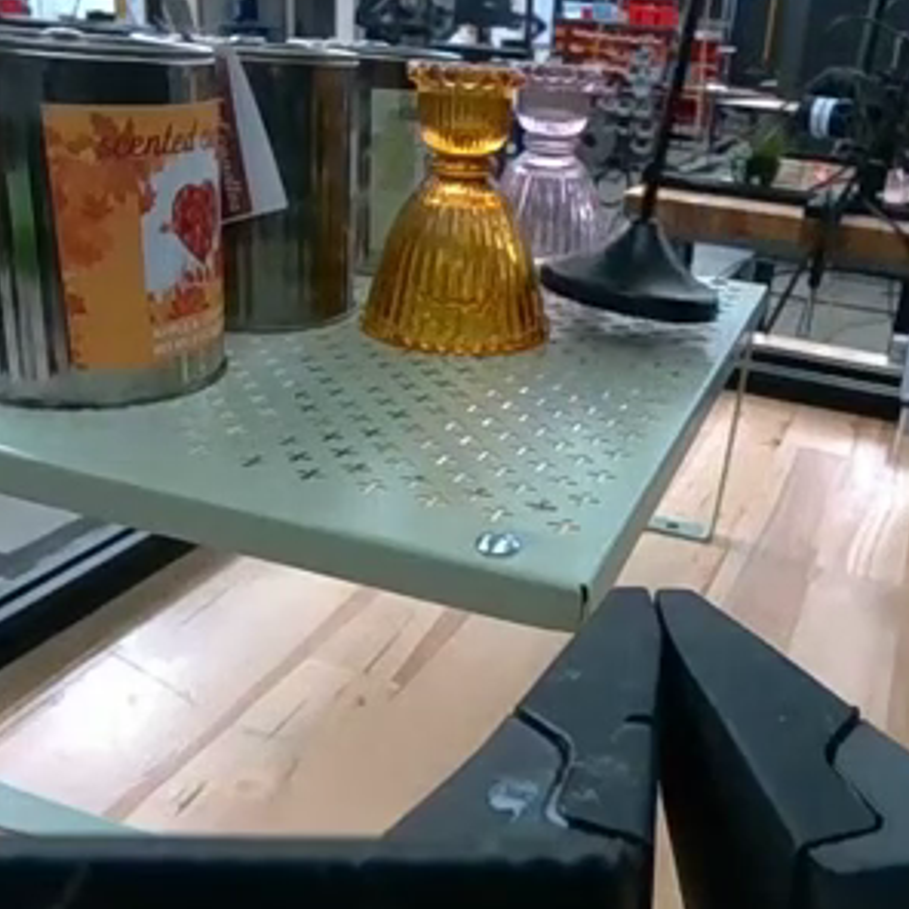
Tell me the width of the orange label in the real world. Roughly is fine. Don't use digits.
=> Forty-three millimetres.
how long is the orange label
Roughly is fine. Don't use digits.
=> Sixty-six millimetres.
